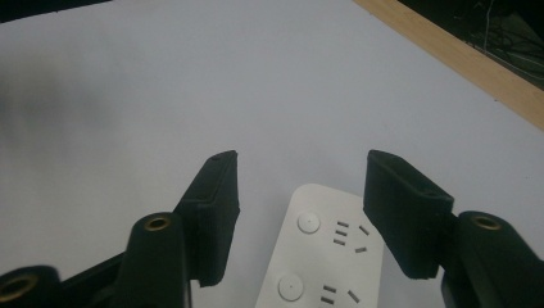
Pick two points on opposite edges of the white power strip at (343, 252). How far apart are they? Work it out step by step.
Actual size ≈ 6.7 cm
Opposite edges: (276, 244), (381, 257)
Size in the image = √((381 − 276)² + (257 − 244)²) = 106 px
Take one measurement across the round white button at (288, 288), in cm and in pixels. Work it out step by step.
Actual size ≈ 1.4 cm
Opposite edges: (279, 288), (303, 288)
Size in the image = 303 − 279 = 24 px
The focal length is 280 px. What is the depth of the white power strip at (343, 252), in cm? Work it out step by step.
Depth = focal length × actual size ÷ size in the image = 280 × 6.7 ÷ 106 = 17.7 cm
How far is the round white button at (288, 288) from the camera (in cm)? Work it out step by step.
Depth = focal length × actual size ÷ size in the image = 280 × 1.4 ÷ 24 = 16.3 cm
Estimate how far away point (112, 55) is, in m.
0.325
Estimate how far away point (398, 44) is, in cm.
36.3
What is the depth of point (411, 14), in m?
0.414
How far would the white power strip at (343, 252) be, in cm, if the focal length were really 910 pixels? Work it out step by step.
Depth = focal length × actual size ÷ size in the image = 910 × 6.7 ÷ 106 = 57.5 cm
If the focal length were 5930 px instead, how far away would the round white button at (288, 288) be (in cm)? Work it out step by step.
Depth = focal length × actual size ÷ size in the image = 5930 × 1.4 ÷ 24 = 345.9 cm
